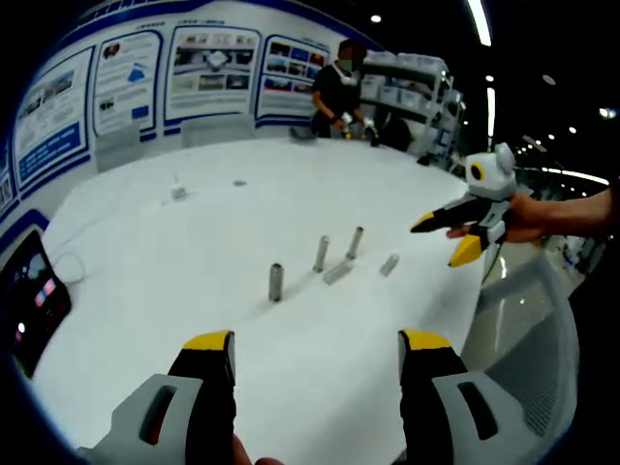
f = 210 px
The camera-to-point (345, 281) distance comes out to 29 centimetres.
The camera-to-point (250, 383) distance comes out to 16 centimetres.
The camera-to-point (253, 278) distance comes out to 27 centimetres.
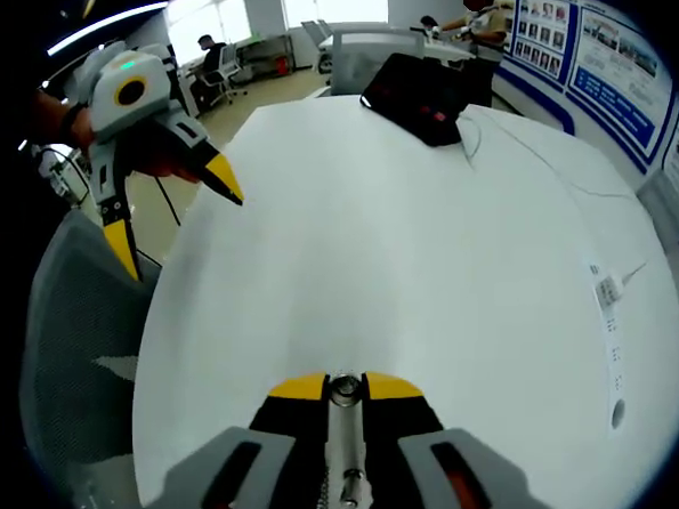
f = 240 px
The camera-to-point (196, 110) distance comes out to 249 centimetres.
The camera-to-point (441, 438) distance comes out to 5 centimetres.
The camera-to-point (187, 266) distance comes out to 25 centimetres.
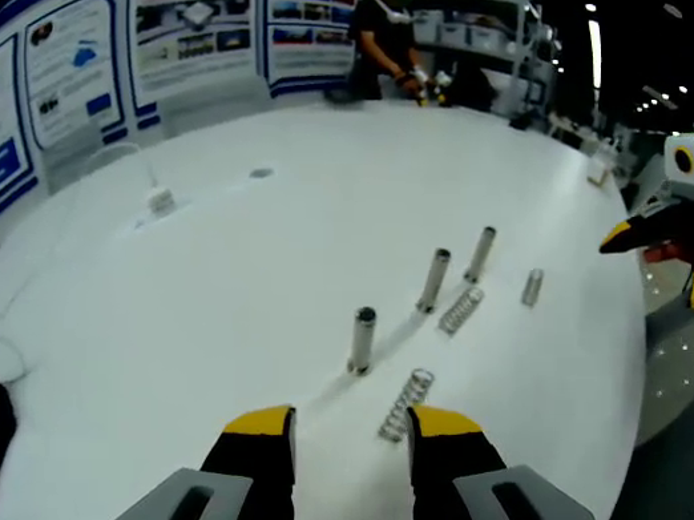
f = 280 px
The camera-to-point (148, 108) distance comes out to 134 centimetres.
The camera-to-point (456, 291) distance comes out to 24 centimetres.
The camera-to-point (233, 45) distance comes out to 148 centimetres.
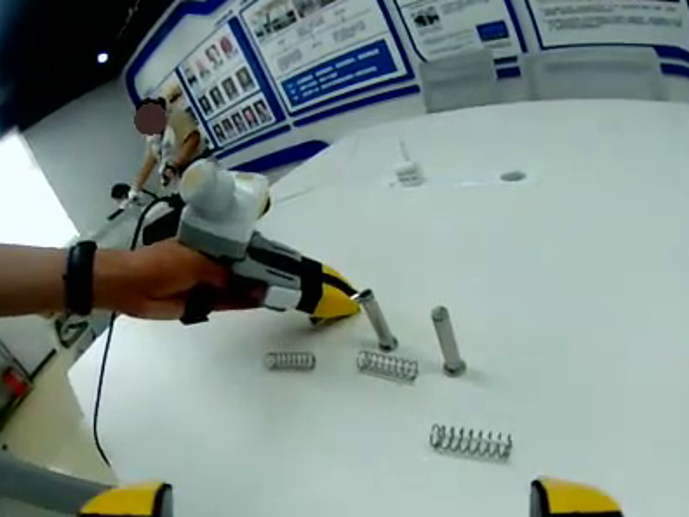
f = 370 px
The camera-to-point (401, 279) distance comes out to 38 centimetres.
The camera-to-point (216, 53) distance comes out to 283 centimetres.
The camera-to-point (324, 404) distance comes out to 27 centimetres.
